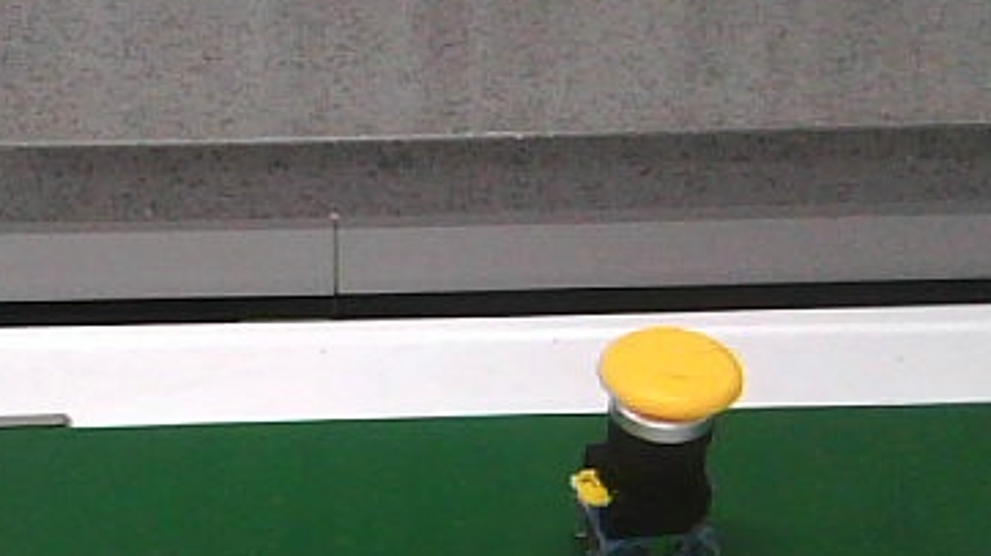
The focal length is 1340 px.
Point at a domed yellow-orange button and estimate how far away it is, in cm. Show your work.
Location: (669, 373)
Opposite edges: (600, 373), (740, 373)
Size in pixels = 740 - 600 = 140 px
Actual size ≈ 3.8 cm
Depth = focal length × actual size / size in pixels = 1340 × 3.8 / 140 = 36.4 cm
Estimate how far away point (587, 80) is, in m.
0.62
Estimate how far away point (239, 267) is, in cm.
63.0
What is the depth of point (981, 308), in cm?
63.3
